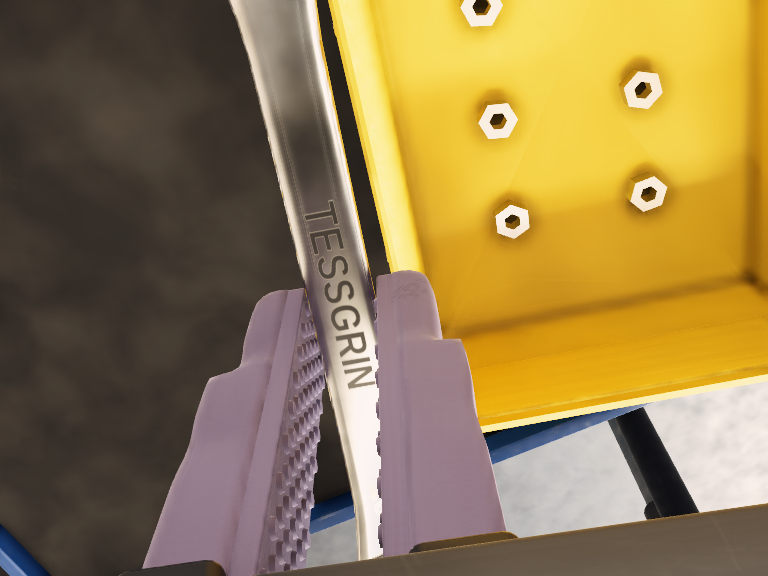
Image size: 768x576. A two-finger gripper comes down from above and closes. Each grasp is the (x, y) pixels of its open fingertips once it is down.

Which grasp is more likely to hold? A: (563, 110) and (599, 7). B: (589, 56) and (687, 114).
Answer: B

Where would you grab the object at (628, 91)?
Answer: [[607, 127], [669, 42]]

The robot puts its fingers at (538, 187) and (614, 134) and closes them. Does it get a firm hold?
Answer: No

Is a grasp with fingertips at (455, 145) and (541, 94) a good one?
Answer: Yes

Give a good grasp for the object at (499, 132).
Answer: [[455, 140], [536, 91]]

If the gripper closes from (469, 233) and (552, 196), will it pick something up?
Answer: Yes

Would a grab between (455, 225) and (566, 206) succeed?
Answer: Yes

